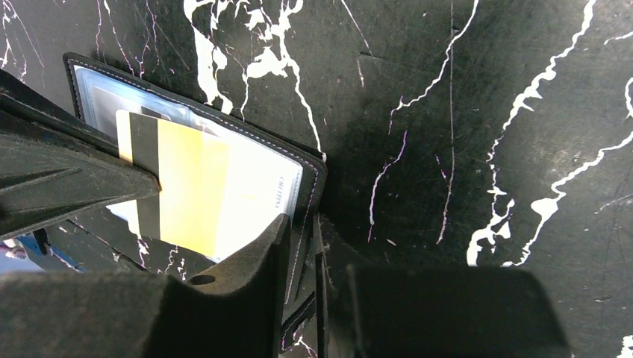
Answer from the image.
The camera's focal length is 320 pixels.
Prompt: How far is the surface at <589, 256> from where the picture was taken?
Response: 10.6 centimetres

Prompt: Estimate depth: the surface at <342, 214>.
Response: 14.5 centimetres

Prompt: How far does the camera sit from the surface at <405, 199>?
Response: 12.7 centimetres

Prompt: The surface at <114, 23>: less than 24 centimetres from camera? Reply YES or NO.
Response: YES

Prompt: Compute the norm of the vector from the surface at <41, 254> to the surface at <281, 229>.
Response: 38.6 centimetres

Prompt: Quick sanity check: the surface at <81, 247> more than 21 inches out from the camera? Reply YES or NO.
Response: NO

